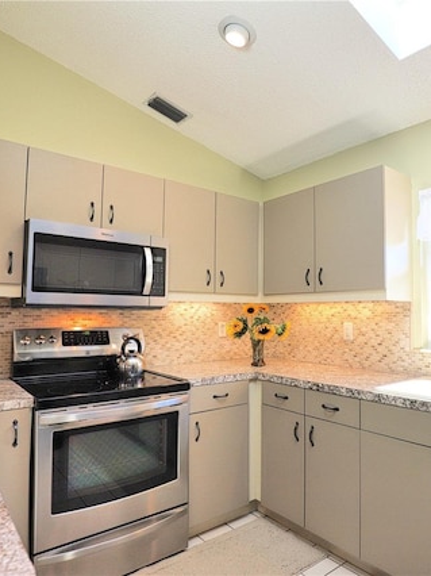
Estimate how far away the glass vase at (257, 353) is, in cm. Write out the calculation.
Endpoints: (258, 339), (258, 367)
Real size ≈ 18.9 cm
Apparent size = 367 − 339 = 28 px
Focal length ≈ 420 px
Depth = focal length × real size / apparent size = 420 × 18.9 / 28 = 283.5 cm
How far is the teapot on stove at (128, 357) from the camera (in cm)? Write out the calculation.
Endpoints: (128, 335), (131, 379)
Real size ≈ 26.4 cm
Apparent size = √((131 − 128)² + (379 − 335)²) = 44 px
Depth = focal length × real size / apparent size = 420 × 26.4 / 44 = 252.0 cm
